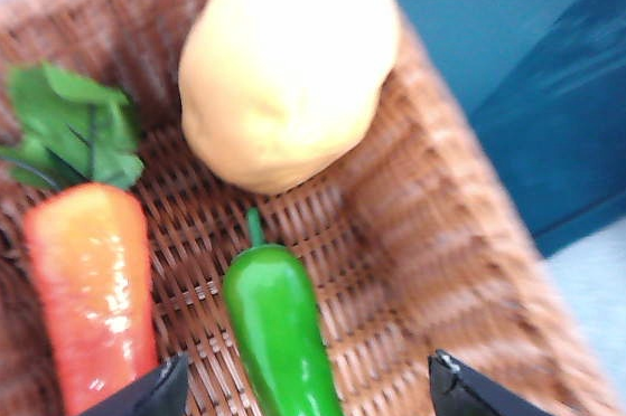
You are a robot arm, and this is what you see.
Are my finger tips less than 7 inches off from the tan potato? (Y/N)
Y.

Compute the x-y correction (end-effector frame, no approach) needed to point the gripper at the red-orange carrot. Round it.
Left by 3 inches / up by 0 inches.

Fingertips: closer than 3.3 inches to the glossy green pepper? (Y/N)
Y.

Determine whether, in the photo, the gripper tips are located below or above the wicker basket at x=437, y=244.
Below.

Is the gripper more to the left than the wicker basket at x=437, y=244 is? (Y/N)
Y.

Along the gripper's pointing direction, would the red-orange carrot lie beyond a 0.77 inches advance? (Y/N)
Y.

